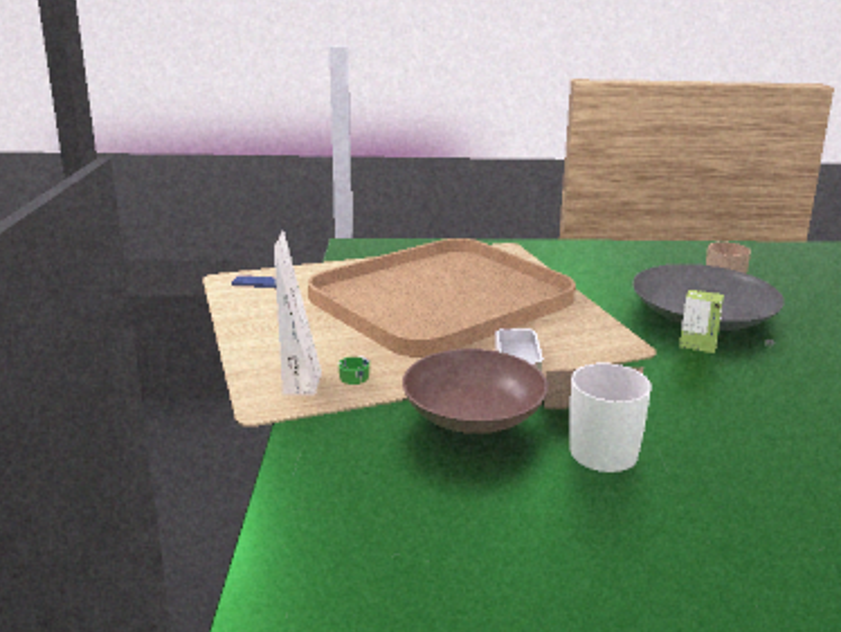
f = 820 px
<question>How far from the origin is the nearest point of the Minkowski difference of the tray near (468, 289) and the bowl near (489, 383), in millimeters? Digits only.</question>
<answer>57</answer>
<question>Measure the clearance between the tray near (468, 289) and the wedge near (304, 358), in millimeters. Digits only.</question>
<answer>88</answer>
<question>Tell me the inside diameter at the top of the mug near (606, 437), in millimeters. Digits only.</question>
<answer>68</answer>
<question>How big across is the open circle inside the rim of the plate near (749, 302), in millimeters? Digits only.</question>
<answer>191</answer>
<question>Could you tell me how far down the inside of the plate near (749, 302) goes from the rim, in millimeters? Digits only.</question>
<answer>25</answer>
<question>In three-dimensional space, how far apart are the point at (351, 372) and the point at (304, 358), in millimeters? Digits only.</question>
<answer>56</answer>
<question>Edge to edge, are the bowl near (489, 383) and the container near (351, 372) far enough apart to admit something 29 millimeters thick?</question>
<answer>yes</answer>
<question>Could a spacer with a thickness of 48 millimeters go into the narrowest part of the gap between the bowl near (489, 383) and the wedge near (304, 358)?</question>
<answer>yes</answer>
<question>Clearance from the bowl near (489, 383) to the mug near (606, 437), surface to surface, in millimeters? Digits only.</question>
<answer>29</answer>
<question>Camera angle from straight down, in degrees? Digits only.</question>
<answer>65</answer>
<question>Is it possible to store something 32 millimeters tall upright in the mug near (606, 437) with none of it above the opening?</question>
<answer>yes</answer>
